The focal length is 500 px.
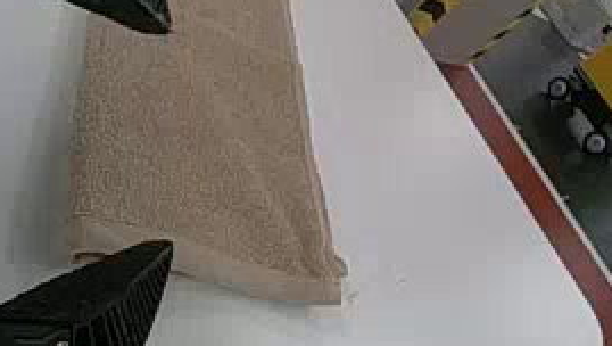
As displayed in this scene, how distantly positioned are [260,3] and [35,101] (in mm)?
234

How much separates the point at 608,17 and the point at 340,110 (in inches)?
266.07

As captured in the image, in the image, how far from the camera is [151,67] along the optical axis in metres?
0.326

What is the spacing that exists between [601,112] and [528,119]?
87.6cm

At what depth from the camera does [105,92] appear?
294mm

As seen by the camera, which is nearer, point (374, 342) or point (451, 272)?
point (374, 342)

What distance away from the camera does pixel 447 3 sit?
2271 mm

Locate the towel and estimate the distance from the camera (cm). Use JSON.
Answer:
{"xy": [196, 126], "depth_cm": 31.9}

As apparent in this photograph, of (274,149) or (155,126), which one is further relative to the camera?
(274,149)

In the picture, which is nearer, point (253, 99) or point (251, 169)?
point (251, 169)

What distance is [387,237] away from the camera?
378mm

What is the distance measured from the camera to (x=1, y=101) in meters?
0.260

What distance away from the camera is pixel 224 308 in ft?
0.884

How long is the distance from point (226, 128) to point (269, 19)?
0.501 feet

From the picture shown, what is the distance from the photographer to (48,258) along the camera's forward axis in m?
0.233

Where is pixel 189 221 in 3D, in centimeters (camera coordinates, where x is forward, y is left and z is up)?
(27.5, 6.1, -2.6)

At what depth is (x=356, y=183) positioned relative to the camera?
392mm

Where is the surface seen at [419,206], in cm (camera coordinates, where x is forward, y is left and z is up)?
(42.6, -9.9, -2.8)
